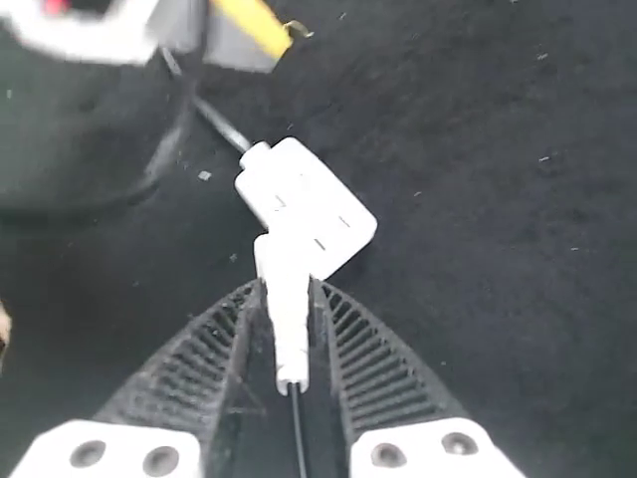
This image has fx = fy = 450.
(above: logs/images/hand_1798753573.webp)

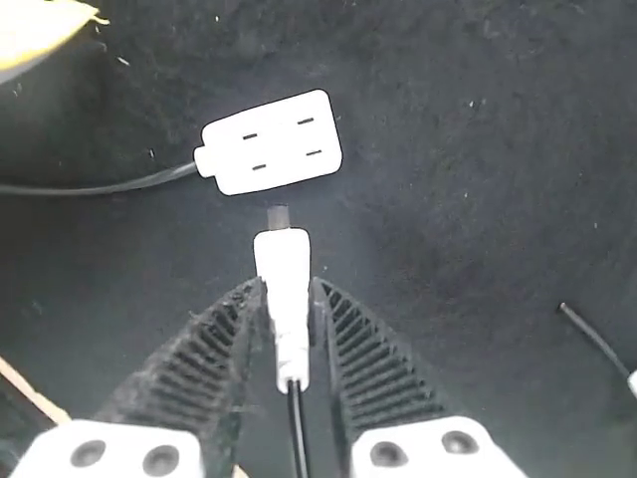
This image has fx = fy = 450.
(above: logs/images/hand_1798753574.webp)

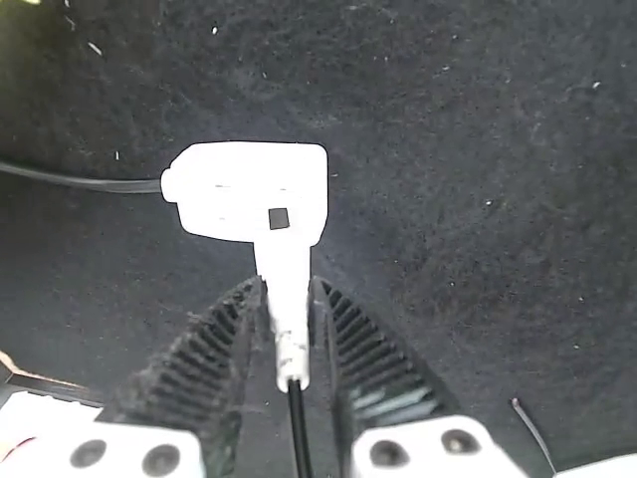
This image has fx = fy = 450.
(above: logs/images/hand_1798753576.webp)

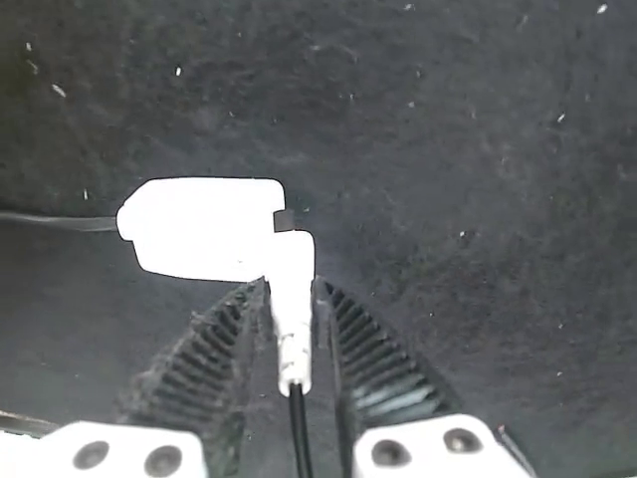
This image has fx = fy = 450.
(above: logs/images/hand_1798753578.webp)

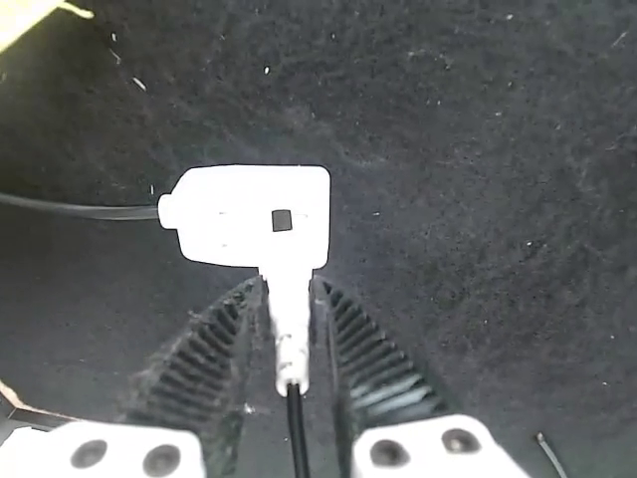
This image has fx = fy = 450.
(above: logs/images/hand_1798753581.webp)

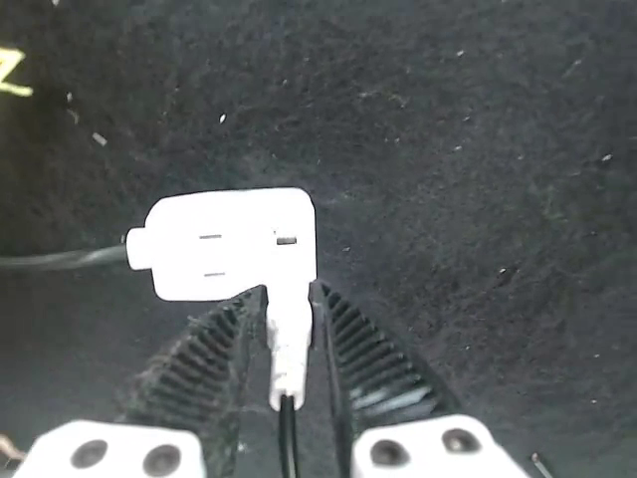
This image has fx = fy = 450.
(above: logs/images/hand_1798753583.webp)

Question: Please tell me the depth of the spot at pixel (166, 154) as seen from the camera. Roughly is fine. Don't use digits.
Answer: One hundred thirty-eight millimetres

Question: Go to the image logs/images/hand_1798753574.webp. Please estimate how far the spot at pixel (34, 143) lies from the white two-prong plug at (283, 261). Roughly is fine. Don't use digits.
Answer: One hundred twenty-nine millimetres

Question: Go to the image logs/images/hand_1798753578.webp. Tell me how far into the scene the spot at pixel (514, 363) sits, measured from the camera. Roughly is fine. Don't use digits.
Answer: One hundred eighty-one millimetres

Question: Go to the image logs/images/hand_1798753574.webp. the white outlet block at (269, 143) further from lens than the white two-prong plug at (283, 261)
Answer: Yes

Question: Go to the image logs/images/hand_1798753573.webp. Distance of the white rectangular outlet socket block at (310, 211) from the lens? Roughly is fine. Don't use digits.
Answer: One hundred fifty-four millimetres

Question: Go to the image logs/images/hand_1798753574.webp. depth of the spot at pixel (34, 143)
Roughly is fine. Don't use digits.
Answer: One hundred eighty-six millimetres

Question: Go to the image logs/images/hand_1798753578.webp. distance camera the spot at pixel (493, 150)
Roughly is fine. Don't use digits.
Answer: One hundred thirty-six millimetres

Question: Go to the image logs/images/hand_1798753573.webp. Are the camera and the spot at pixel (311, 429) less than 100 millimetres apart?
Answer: No

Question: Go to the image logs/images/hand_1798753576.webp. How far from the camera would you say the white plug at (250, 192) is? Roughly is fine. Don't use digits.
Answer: One hundred twenty-six millimetres

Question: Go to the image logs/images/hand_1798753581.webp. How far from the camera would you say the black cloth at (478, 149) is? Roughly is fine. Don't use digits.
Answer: One hundred thirty-seven millimetres

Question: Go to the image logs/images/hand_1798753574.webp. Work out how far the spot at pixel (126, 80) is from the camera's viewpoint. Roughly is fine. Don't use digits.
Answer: One hundred seventy-seven millimetres

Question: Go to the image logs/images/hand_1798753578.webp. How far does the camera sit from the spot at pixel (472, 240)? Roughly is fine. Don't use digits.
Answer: One hundred fifty-three millimetres

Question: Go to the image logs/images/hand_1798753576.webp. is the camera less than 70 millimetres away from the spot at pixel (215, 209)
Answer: No

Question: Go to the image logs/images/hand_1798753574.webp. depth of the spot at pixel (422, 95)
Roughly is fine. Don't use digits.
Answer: One hundred eighty millimetres

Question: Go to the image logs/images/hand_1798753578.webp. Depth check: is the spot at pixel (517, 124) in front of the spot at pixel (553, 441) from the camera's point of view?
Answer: Yes

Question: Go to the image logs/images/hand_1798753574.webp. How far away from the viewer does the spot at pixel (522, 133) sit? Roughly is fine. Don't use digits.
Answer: One hundred eighty-six millimetres

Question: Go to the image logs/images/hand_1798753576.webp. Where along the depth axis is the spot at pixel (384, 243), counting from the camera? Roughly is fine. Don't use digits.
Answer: One hundred sixty-seven millimetres

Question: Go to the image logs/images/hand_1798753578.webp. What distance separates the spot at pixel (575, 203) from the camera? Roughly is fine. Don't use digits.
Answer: One hundred forty-two millimetres

